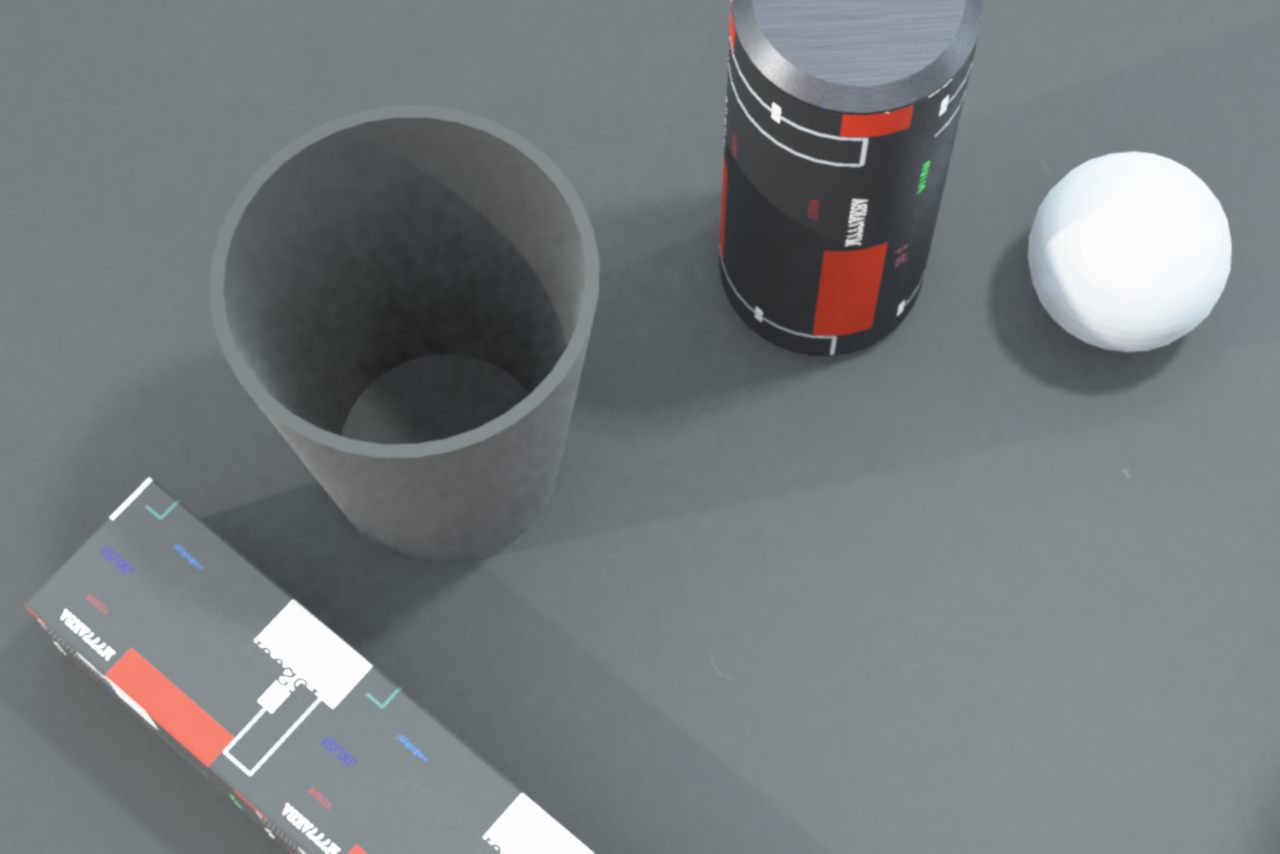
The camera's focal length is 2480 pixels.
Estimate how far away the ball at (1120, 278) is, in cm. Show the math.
True size ≈ 4.8 cm
Endpoints: (1098, 346), (1161, 157)
Apparent size = √((1161 - 1098)² + (346 - 157)²) = 199 px
Depth = focal length · true size / apparent size = 2480 · 4.8 / 199 = 59.8 cm
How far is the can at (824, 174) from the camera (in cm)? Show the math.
True size ≈ 5.2 cm
Endpoints: (723, 169), (945, 180)
Apparent size = √((945 - 723)² + (180 - 169)²) = 222 px
Depth = focal length · true size / apparent size = 2480 · 5.2 / 222 = 58.1 cm
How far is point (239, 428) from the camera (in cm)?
62.9
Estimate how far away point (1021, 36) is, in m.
0.67
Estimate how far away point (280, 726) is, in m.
0.56
